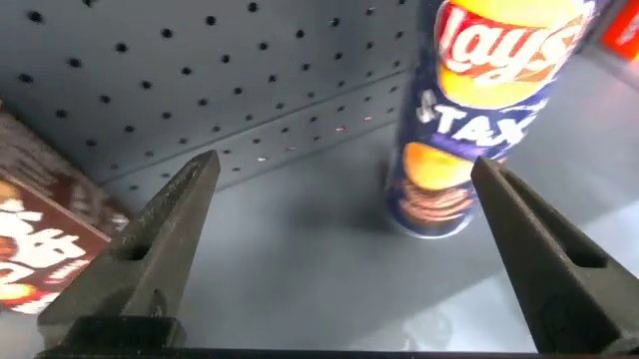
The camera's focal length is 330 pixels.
Operator: Pixel 394,40 is it farther from camera than the brown box at 40,249?
Robot: Yes.
Operator: Pixel 313,176 is it farther from camera than pixel 160,88?
Robot: Yes.
Operator: Pixel 578,208 is it farther from camera than pixel 342,327?
Robot: Yes.
Operator: what is distance of pixel 303,133 to the camera
Use inches. Just the number.
Robot: 10.7
Operator: Using depth, how far is pixel 164,163 from the brown box at 40,249 in inches? Just the number.
Robot: 3.5
Operator: What's the camera depth reading for pixel 164,163 in inches? Just the number.
Robot: 9.3
Operator: how far pixel 578,208 from pixel 313,176
Use inches. Just the number.
Robot: 8.2
Operator: Let me check the distance from pixel 394,40 to pixel 303,133. Use inches. Just the number.
Robot: 3.9
